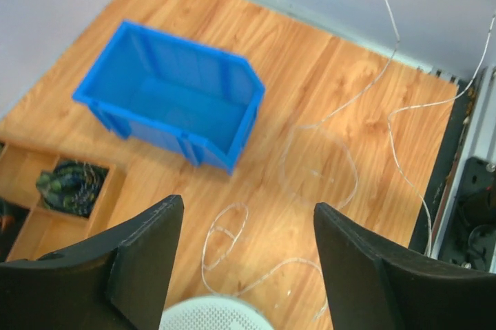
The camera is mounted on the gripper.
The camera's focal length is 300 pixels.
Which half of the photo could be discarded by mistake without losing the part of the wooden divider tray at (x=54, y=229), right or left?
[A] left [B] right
B
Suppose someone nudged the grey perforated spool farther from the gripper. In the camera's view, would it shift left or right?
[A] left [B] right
A
